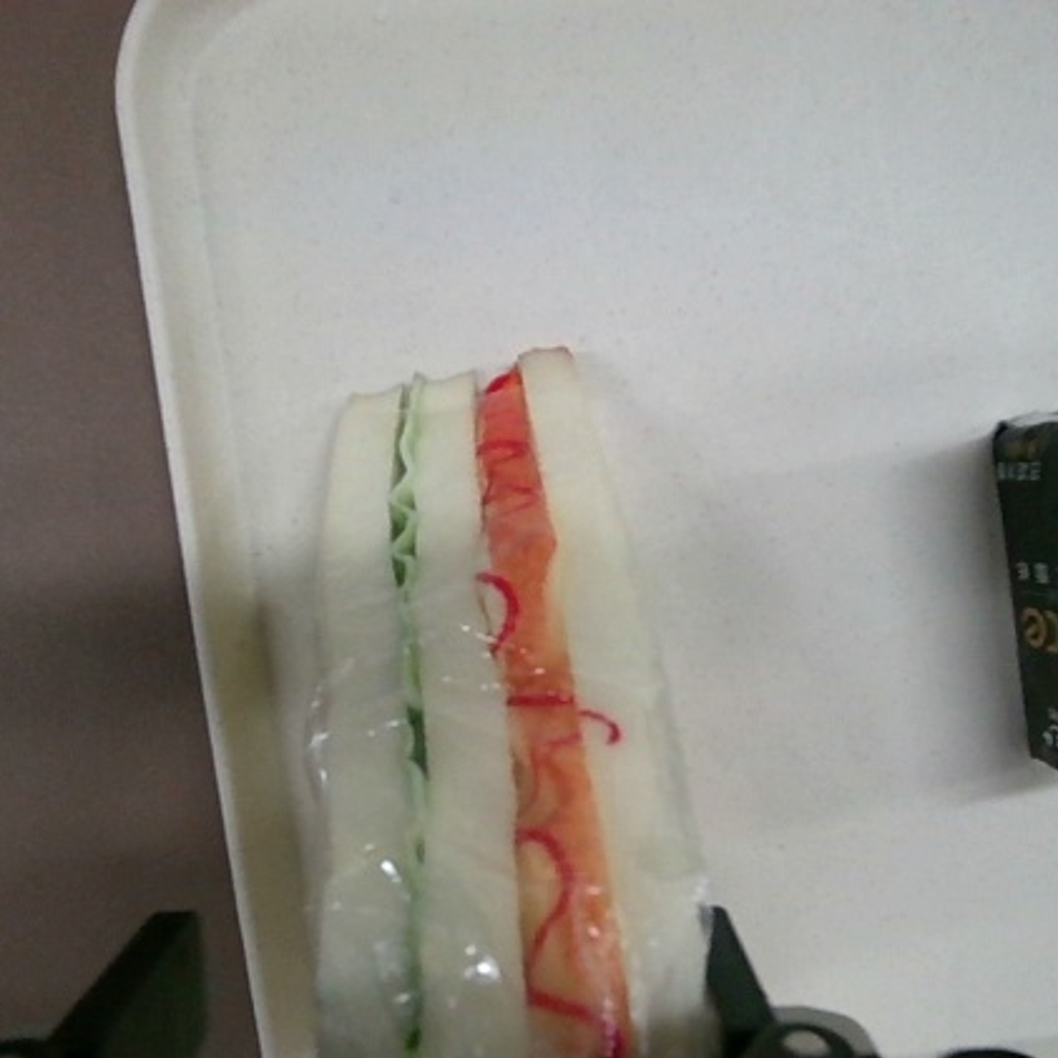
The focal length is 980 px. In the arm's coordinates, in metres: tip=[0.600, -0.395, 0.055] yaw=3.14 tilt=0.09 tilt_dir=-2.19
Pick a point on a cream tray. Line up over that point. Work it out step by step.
Cream tray: pixel (818, 302)
Where the gripper would land: (499, 928)
Error right in the image: about 0.068 m
Error up in the image: about 0.113 m
Image right, in the arm's axes = (cos(yaw), sin(yaw)) = (cos(3.14), sin(3.14)) = (-1.000, 0.002)
Image up, in the arm's axes = (-sin(yaw), cos(yaw)) = (-0.002, -1.000)
Move = error right * image right + error up * image up = 0.068 * (-1.000, 0.002) + 0.113 * (-0.002, -1.000) = (-0.068, -0.113) m
Target = tip + move = (0.600, -0.395) + (-0.068, -0.113) = (0.532, -0.508) m
Length of the move = sqrt((-0.068)^2 + (-0.113)^2) = 0.132 m
Lined up before moving (within 0.02 m)? 0.132 >= 0.02, so no
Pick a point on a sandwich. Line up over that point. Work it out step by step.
Sandwich: pixel (493, 858)
Where the gripper would land: (499, 928)
Error right in the image: about 0.000 m
Error up in the image: about 0.025 m
Image right, in the arm's axes = (cos(yaw), sin(yaw)) = (cos(3.14), sin(3.14)) = (-1.000, 0.002)
Image up, in the arm's axes = (-sin(yaw), cos(yaw)) = (-0.002, -1.000)
Move = error right * image right + error up * image up = 0.000 * (-1.000, 0.002) + 0.025 * (-0.002, -1.000) = (0.000, -0.025) m
Target = tip + move = (0.600, -0.395) + (0.000, -0.025) = (0.600, -0.420) m
Length of the move = sqrt(0.000^2 + (-0.025)^2) = 0.025 m
Lined up before moving (within 0.02 m)? 0.025 >= 0.02, so no
